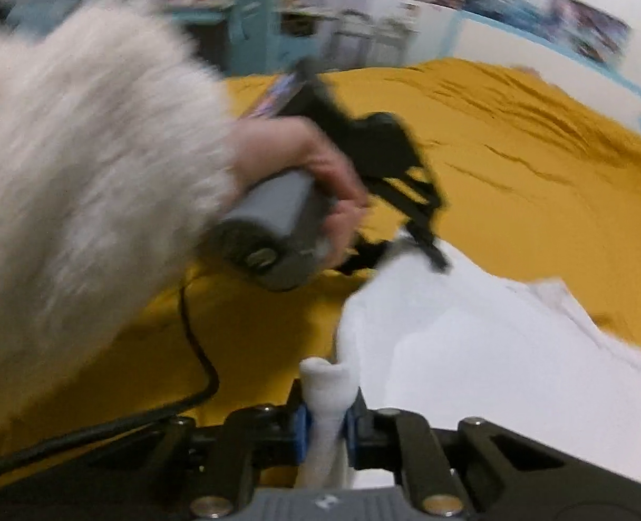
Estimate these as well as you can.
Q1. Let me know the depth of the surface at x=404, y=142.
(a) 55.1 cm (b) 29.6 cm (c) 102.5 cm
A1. b

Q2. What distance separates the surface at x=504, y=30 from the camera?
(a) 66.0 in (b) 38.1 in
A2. a

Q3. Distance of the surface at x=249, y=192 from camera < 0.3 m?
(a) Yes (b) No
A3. a

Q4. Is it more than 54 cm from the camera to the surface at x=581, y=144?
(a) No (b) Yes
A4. b

